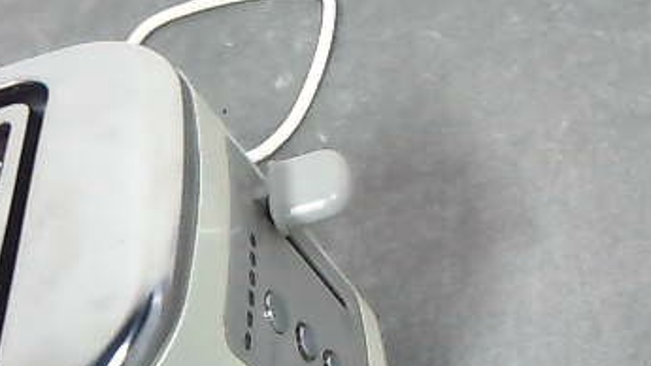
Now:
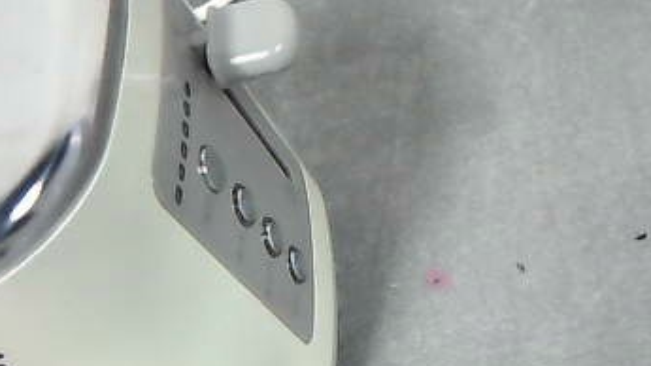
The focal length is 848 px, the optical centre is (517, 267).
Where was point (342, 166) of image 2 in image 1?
[394, 289]
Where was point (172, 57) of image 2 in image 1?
[238, 211]
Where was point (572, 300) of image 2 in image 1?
out of view
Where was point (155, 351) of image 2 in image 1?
out of view
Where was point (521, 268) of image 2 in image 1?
out of view
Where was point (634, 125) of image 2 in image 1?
out of view
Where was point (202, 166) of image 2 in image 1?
[268, 311]
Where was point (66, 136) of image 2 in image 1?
[149, 298]
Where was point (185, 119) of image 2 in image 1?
[252, 268]
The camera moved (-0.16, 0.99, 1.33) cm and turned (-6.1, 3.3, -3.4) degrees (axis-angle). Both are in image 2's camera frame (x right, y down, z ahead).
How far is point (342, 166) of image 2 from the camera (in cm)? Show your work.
Same point in image 1: (394, 289)
Lens distortion: small
With the camera's turn undone = (394, 289) rotated by (6.1, -3.3, 3.4) degrees = (345, 189)
Shift in y = 189 − 166 = 23 px
Pixels from centre = 189 − 267 = -78 px
Depth = (focal length × move down − pixels from centre × move ahead) ÷ shift = (848 × 0.99 − (-78) × 1.33) ÷ 23 = (839.52 − (-103.74)) ÷ 23 = 943.26 ÷ 23 = 41.0 cm
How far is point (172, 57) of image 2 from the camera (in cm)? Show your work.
Same point in image 1: (238, 211)
Lens distortion: small
With the camera's turn undone = (238, 211) rotated by (6.1, -3.3, 3.4) degrees = (185, 99)
Shift in y = 99 − 57 = 42 px
Pixels from centre = 99 − 267 = -168 px
Depth = (focal length × move down − pixels from centre × move ahead) ÷ shift = (848 × 0.99 − (-168) × 1.33) ÷ 42 = (839.52 − (-223.44)) ÷ 42 = 1062.96 ÷ 42 = 25.3 cm
